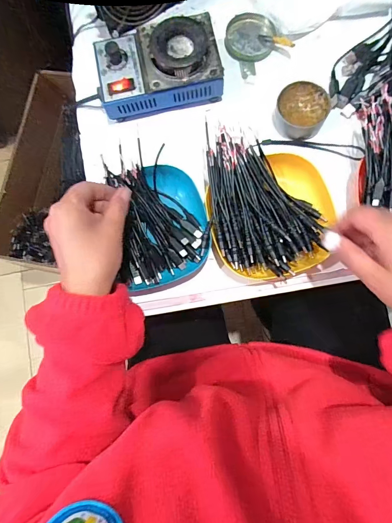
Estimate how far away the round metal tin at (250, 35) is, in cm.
45.2
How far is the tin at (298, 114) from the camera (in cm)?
41.6
